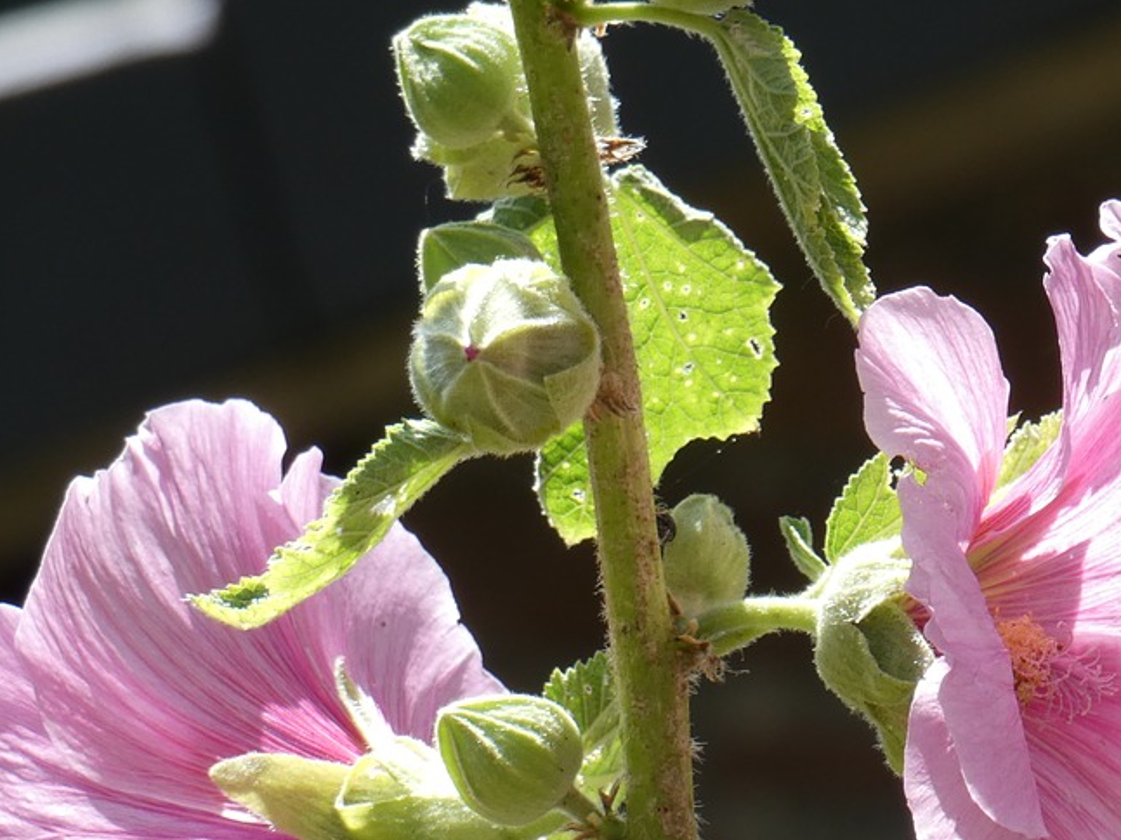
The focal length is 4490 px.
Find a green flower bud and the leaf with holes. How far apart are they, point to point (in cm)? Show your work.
Green flower bud: pixel (483, 101), depth ≈ 48.5 cm
Leaf with holes: pixel (672, 337), depth ≈ 51.3 cm
Offset across the image ≈ 3.0 cm
Depth offset = 51.3 - 48.5 = 2.8 cm
Total distance = √(offset across the image² + depth offset²) = √(3.0² + 2.8²) = 4.1 cm
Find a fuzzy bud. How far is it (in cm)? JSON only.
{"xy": [505, 356], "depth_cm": 45.2}
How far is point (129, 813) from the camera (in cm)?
49.7
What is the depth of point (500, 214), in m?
0.494
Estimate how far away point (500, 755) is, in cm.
46.3
